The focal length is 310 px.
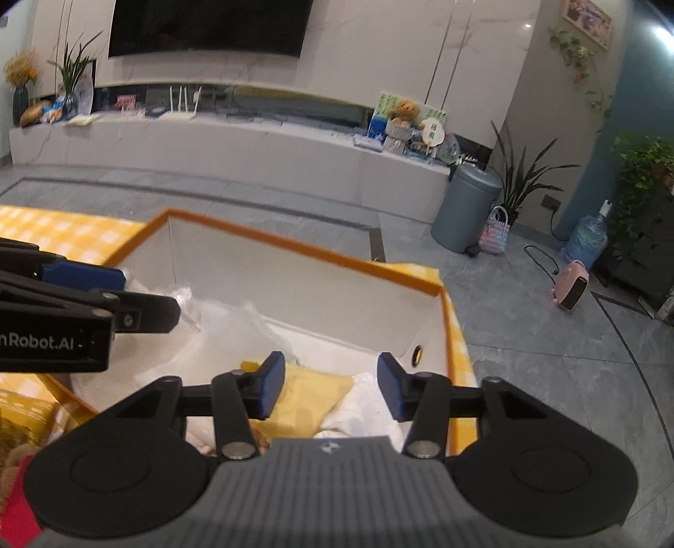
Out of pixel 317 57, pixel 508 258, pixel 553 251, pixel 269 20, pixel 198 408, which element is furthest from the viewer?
pixel 553 251

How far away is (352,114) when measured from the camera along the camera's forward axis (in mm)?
1573

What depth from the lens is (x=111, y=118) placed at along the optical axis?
133.5 cm

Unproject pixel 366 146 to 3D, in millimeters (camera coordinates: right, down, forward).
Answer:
(170, -703, 1483)

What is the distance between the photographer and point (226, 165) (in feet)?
4.943

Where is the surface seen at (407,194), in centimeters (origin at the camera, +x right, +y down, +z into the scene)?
(38.9, -47.4, 156.5)

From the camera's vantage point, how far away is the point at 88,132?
1324 mm

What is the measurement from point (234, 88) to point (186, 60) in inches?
14.31

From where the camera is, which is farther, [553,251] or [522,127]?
[553,251]

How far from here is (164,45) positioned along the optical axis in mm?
1168

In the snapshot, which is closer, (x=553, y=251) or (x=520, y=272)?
(x=520, y=272)

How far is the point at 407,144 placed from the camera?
59.98 inches

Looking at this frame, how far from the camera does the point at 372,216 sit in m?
1.580

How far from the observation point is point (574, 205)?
1690 mm

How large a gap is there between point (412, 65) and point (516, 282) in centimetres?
125.7

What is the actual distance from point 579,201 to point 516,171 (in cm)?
64.1

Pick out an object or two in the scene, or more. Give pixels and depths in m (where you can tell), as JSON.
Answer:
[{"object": "grey tiled floor", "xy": [547, 379], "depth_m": 0.929}, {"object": "red sleeve", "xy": [17, 506]}]

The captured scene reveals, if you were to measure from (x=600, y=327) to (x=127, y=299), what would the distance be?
199.4 cm
